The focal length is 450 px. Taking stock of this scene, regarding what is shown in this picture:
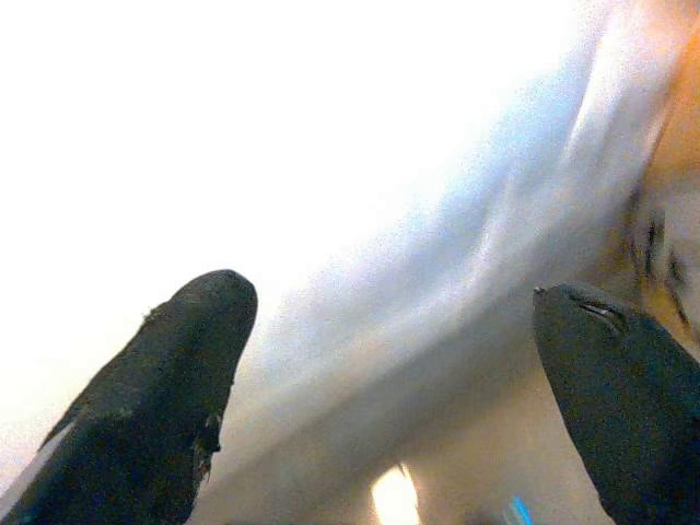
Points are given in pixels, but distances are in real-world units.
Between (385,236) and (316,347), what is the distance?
0.221 feet

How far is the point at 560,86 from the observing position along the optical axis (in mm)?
241

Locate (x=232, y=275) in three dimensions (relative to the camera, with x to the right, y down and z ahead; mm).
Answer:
(-26, 2, 95)

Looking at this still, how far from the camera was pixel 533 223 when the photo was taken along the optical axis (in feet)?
0.874

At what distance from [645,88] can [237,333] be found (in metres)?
0.277

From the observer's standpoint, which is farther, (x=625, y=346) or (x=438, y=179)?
(x=438, y=179)

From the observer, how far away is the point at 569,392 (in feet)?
0.278

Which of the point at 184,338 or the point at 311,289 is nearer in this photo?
the point at 184,338

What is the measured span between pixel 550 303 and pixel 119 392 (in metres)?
0.081

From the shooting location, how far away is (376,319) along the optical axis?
0.243 metres

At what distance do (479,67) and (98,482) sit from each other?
0.241 metres

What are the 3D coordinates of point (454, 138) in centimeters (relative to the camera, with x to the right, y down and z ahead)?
(5.1, -6.5, 22.9)

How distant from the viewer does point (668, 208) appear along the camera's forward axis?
320 mm

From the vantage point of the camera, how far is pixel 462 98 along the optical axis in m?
0.230

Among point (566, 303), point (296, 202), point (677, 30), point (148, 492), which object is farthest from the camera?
point (677, 30)

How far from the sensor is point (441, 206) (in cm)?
23.2

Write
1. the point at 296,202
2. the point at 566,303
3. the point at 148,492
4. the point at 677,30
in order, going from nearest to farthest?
the point at 148,492
the point at 566,303
the point at 296,202
the point at 677,30

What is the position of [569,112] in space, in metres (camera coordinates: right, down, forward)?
(0.118, -0.084, 0.244)

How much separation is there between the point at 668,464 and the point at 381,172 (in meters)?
0.178

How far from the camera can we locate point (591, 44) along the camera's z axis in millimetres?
244

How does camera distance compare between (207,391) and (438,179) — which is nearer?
(207,391)

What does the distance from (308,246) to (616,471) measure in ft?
0.534

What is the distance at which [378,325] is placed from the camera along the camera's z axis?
9.70 inches
